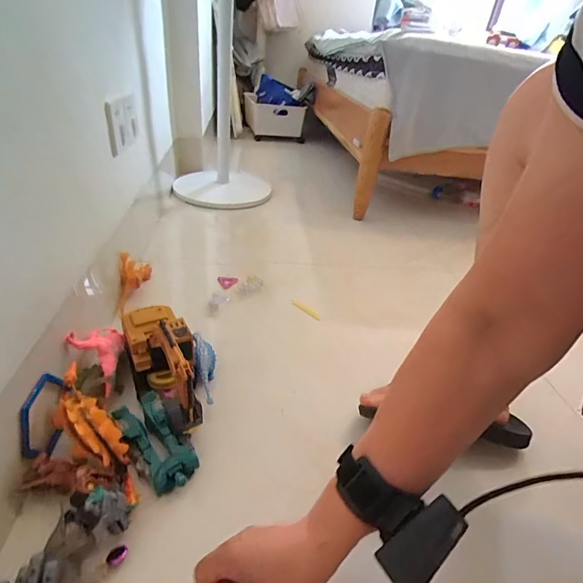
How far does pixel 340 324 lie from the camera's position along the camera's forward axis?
723mm

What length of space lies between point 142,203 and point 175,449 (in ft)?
2.587

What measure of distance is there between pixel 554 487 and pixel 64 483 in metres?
0.572

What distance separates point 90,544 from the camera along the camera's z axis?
37.4 centimetres

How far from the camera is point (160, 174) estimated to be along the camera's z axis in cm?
124.1

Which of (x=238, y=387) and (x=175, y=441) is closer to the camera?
(x=175, y=441)

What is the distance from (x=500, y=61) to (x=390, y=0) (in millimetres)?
1647

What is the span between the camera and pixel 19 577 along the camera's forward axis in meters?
0.334

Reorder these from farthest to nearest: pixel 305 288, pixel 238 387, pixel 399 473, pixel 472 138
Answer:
pixel 472 138 > pixel 305 288 > pixel 238 387 > pixel 399 473

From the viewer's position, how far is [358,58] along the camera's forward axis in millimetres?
1223

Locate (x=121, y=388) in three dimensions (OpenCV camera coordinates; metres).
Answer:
(-0.255, 0.146, 0.549)

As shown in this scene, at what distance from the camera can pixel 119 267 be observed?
722mm

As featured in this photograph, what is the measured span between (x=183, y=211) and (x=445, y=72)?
855mm

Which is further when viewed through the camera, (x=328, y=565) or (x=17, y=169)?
(x=17, y=169)

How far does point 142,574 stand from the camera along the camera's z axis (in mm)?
373

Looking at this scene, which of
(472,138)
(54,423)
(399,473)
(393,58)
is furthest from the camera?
(472,138)

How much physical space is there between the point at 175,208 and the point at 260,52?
1547mm

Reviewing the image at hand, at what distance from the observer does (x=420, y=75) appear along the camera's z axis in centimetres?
101.3

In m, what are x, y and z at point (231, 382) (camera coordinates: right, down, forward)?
(-0.095, 0.144, 0.580)

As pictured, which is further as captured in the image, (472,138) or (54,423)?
(472,138)

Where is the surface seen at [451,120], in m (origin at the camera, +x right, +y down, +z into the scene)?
(0.463, -0.497, 1.061)

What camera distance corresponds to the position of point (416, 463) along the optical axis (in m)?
0.284

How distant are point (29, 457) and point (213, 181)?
3.412 ft
